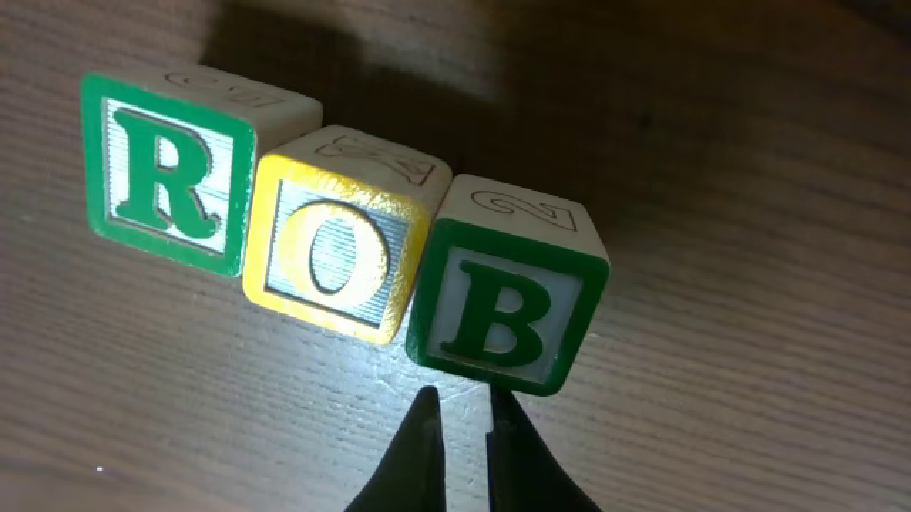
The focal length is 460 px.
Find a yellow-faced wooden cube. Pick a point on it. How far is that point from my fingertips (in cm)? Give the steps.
Where the fingertips would meet: pixel (450, 423), depth ≈ 9.5 cm
Yellow-faced wooden cube: pixel (349, 189), depth ≈ 7.5 cm
Forward = object depth - fingertip depth = 7.5 - 9.5 = -2.0 cm
Right of the fingertips ≈ -1.6 cm
Down from the fingertips ≈ -4.5 cm
Straight-line distance = √(forward² + right² + down²) = √((-2.0)² + (-1.6)² + (-4.5)²) = 5.2 cm
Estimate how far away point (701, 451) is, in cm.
12.5
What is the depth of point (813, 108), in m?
0.09
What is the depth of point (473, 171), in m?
0.10
